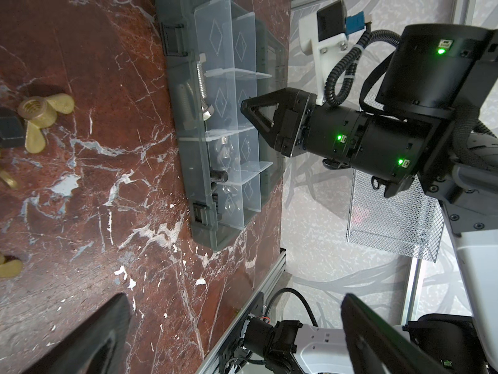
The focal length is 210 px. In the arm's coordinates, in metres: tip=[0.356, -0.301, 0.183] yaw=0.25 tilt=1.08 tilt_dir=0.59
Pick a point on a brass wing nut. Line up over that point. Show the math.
Brass wing nut: pixel (38, 109)
Going straight down, the gripper lands at: (64, 234)
Offset right in the picture ≈ -0.011 m
Offset up in the picture ≈ 0.091 m
Picture right, in the arm's axes = (cos(yaw), sin(yaw)) = (cos(0.25), sin(0.25)) = (0.969, 0.247)
Picture up, in the arm's axes = (-sin(yaw), cos(yaw)) = (-0.247, 0.969)
Move = offset right × picture right + offset up × picture up = -0.011 × (0.969, 0.247) + 0.091 × (-0.247, 0.969) = (-0.033, 0.085) m
Goal = tip + move = (0.356, -0.301) + (-0.033, 0.085) = (0.323, -0.216) m
Distance to move = √((-0.033)² + 0.085²) = 0.091 m
Lined up to begin with (within 0.02 m)? 0.091 ≥ 0.02, so no
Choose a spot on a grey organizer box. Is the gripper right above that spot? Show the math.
Grey organizer box: pixel (214, 29)
Going straight down, the gripper lands at: (64, 234)
Offset right in the picture ≈ 0.161 m
Offset up in the picture ≈ 0.202 m
Picture right, in the arm's axes = (cos(yaw), sin(yaw)) = (cos(0.25), sin(0.25)) = (0.969, 0.247)
Picture up, in the arm's axes = (-sin(yaw), cos(yaw)) = (-0.247, 0.969)
Move = offset right × picture right + offset up × picture up = 0.161 × (0.969, 0.247) + 0.202 × (-0.247, 0.969) = (0.106, 0.236) m
Goal = tip + move = (0.356, -0.301) + (0.106, 0.236) = (0.462, -0.065) m
Distance to move = √(0.106² + 0.236²) = 0.259 m
Lined up (within 0.02 m)? 0.259 ≥ 0.02, so no
